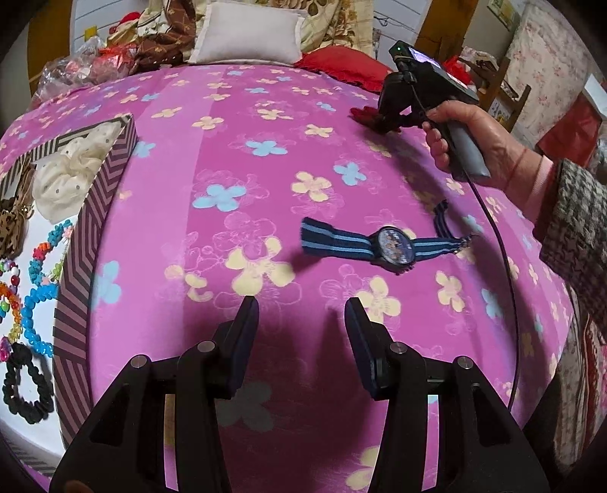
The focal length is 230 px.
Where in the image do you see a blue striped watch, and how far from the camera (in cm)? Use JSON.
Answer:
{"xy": [394, 247], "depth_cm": 17.9}

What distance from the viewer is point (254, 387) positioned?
11.1 centimetres

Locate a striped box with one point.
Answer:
(87, 235)

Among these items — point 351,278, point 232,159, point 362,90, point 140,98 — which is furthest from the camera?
point 362,90

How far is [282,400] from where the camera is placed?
0.110 metres

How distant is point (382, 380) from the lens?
0.066 m

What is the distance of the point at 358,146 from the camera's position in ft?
0.938

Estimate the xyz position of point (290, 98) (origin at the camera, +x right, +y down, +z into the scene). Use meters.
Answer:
(-0.018, -0.263, 0.350)

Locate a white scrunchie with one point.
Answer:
(72, 178)

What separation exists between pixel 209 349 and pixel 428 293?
0.561 feet

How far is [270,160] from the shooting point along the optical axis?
22.6 cm

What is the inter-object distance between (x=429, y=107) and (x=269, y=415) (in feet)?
1.060

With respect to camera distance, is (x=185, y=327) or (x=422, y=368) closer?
(x=422, y=368)

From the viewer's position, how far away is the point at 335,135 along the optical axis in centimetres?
29.0

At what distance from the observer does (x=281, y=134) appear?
262 millimetres

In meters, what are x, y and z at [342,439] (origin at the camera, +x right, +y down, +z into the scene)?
(0.025, 0.111, 0.100)

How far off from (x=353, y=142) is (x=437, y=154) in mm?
121

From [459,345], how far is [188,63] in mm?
976

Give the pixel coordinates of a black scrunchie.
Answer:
(27, 390)

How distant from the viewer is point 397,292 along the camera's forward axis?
0.167 m

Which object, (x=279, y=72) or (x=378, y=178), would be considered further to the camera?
(x=279, y=72)
